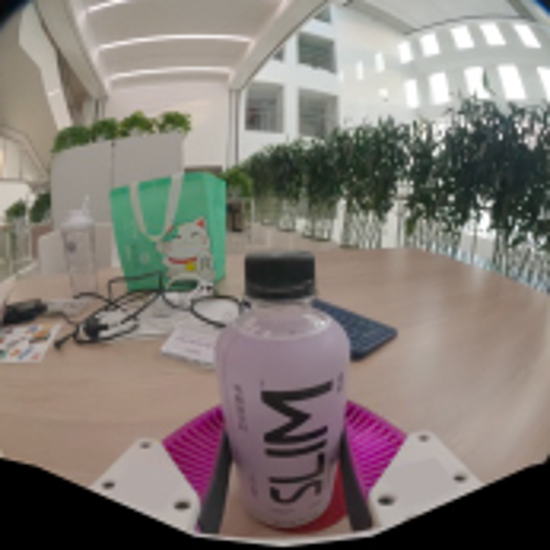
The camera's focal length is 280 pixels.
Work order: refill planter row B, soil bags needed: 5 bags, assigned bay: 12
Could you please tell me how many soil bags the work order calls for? The work order calls for 5 bags of soil.
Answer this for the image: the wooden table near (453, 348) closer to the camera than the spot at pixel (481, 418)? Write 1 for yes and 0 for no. 0
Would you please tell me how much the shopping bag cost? Sorry, the photo can't show that.
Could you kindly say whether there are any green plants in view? Yes, there are green plants.
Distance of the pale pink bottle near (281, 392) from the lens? From the viewpoint of this photo, the pale pink bottle near (281, 392) is 9.3 cm away.
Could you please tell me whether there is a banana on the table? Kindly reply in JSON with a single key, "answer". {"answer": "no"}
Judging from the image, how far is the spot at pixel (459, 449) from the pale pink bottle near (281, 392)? The distance separating the spot at pixel (459, 449) and the pale pink bottle near (281, 392) is roughly 21.5 cm.
